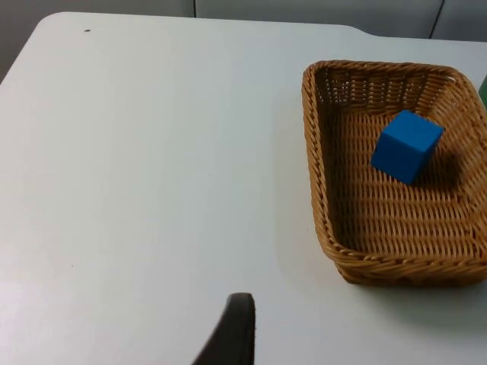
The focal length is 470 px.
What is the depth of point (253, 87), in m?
0.65
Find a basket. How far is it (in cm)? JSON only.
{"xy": [316, 175], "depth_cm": 45.2}
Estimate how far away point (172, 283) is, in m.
0.44
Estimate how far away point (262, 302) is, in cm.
43.2
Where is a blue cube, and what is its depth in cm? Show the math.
Location: (407, 147)
Opposite edges: (390, 175), (420, 116)
Span in pixels = sqrt((420 - 390)^2 + (175 - 116)^2) = 66 px
Real span: about 7.0 cm
Depth = focal length * real span / span in pixels = 470 * 7.0 / 66 = 49.8 cm
